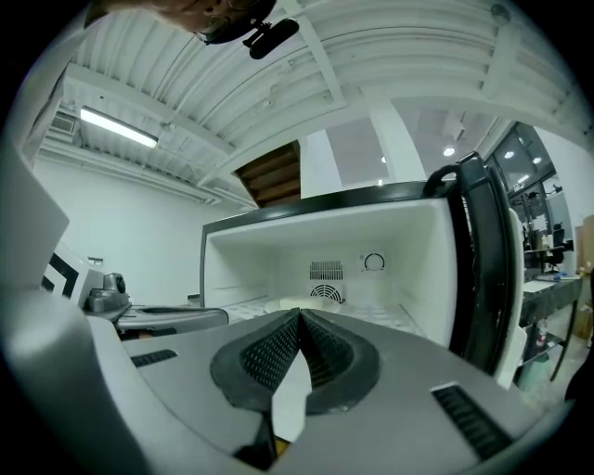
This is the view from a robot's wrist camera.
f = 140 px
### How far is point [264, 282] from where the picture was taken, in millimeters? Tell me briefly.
The camera is separated from point [264, 282] by 475 mm.

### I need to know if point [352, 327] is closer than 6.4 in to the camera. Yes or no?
Yes

